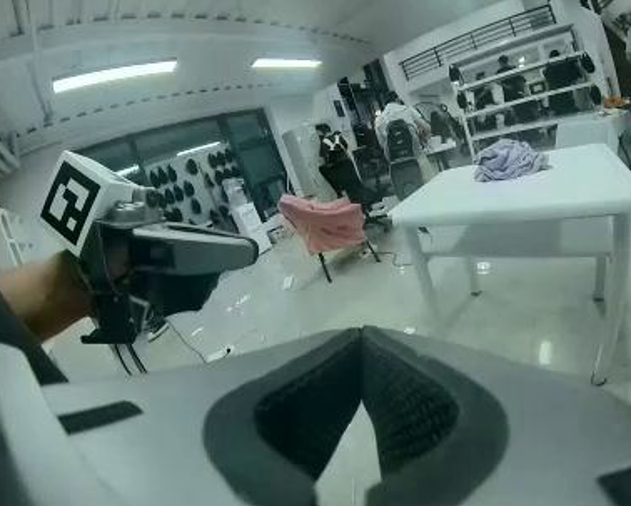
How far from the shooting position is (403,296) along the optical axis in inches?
66.70

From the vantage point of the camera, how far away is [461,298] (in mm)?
1398

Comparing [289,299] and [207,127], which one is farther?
[207,127]

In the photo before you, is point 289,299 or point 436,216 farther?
point 289,299

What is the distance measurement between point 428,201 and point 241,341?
1796 millimetres

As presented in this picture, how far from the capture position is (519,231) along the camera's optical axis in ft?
2.41

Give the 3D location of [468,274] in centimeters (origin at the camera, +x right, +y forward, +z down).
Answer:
(90.5, 135.0, 15.9)

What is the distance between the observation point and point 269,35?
2309 mm

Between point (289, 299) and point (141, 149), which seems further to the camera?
point (141, 149)

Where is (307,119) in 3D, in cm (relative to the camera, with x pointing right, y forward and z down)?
(-24.5, 515.0, -296.0)

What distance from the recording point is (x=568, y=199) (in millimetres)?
411

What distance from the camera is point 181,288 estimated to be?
0.780 ft

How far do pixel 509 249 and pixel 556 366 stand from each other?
23.68 inches

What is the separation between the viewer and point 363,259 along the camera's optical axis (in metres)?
2.49

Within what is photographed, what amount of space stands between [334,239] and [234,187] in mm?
2441

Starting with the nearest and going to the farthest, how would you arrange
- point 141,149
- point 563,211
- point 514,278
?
point 563,211 → point 514,278 → point 141,149

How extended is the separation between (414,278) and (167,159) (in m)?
4.15

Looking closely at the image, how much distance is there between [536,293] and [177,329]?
3.20 metres

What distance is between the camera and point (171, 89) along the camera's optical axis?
304.7 centimetres

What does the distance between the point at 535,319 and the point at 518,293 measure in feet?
0.78

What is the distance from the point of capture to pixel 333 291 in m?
2.18

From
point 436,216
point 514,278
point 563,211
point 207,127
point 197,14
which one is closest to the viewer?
point 563,211

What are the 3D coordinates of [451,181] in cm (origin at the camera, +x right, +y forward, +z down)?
(59.2, 96.1, -30.3)
